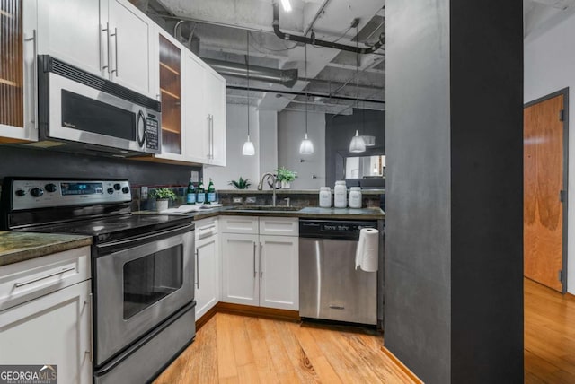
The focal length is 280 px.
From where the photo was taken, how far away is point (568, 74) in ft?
9.18

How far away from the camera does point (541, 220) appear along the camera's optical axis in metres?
3.15

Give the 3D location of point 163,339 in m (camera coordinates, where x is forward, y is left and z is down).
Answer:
(1.73, 0.76, 0.91)

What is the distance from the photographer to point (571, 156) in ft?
9.08

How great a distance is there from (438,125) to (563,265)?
8.86 feet

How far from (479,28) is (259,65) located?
11.8 feet

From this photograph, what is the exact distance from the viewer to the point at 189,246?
201 centimetres

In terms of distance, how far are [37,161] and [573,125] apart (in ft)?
14.4

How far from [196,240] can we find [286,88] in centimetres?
334

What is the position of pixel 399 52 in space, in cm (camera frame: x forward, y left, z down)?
(173, -68, -85)

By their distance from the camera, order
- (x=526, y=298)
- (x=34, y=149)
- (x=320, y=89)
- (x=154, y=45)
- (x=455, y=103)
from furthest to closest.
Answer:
1. (x=320, y=89)
2. (x=526, y=298)
3. (x=154, y=45)
4. (x=34, y=149)
5. (x=455, y=103)

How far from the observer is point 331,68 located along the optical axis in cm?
477

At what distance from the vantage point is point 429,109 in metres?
1.48

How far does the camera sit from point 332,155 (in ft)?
21.8

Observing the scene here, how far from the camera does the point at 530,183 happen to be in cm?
329

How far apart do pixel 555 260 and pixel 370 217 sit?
2.34 m

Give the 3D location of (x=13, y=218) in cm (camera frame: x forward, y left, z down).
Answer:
(143, 138, 13)

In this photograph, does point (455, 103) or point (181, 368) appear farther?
point (181, 368)

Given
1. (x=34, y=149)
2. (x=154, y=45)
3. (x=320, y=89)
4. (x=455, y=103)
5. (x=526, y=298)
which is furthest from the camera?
(x=320, y=89)

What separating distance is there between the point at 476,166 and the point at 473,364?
965mm

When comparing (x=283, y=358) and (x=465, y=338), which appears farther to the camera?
(x=283, y=358)

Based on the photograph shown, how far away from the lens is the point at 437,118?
1.42 metres

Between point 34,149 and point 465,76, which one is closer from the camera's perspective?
point 465,76
